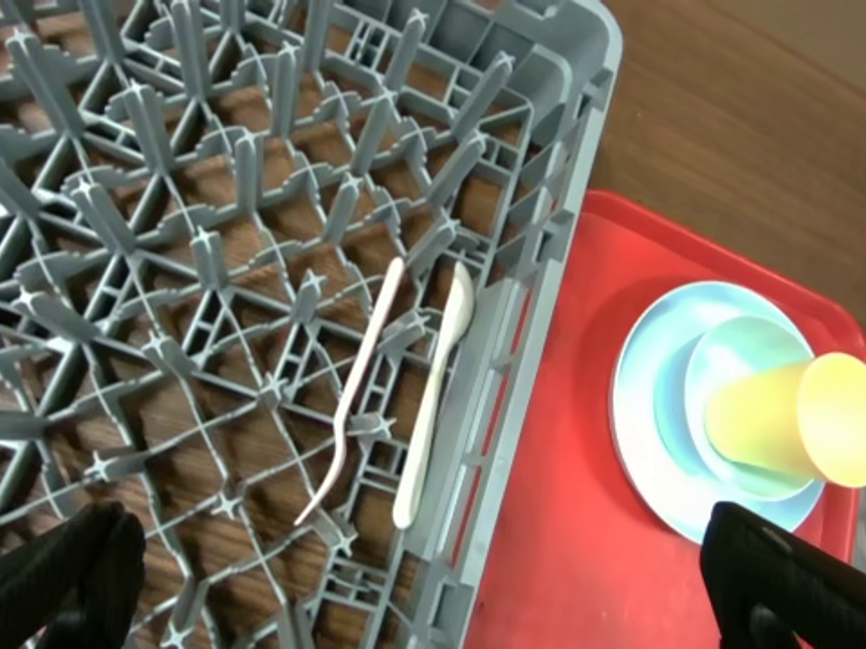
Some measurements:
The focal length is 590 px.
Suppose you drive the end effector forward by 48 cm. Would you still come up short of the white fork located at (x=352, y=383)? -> no
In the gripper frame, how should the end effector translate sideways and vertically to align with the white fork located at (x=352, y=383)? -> 3.9 cm to the left, 10.1 cm down
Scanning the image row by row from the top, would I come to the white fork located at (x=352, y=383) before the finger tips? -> yes
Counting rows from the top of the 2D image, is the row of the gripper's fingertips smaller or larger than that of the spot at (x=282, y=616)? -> smaller
